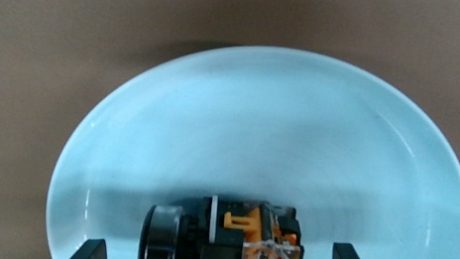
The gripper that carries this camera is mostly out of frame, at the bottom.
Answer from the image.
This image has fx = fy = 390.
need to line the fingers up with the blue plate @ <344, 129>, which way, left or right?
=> Right, judging by the image.
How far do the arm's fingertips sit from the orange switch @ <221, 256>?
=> 0.9 cm in a straight line.
